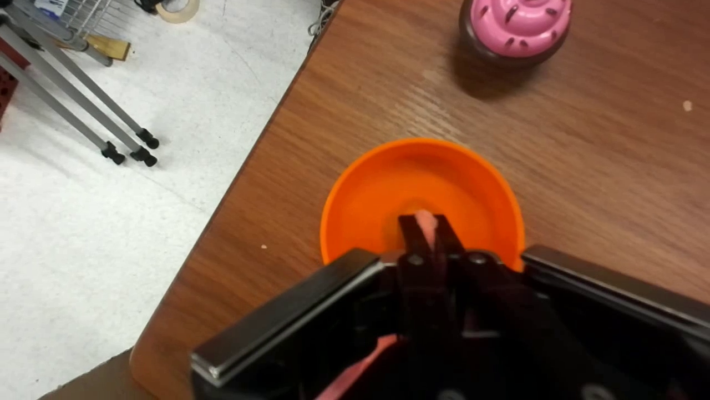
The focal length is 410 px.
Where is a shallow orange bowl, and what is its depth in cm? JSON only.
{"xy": [417, 174], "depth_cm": 20.1}
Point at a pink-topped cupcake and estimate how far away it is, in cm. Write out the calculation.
Pixel: (513, 29)
Opposite edges: (462, 33), (566, 33)
Size in pixels = 566 - 462 = 104 px
Physical size: about 4.6 cm
Distance from the camera = focal length * physical size / size in pixels = 410 * 4.6 / 104 = 18.1 cm
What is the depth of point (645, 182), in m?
0.204
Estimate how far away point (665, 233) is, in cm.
20.0
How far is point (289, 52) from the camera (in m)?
1.053
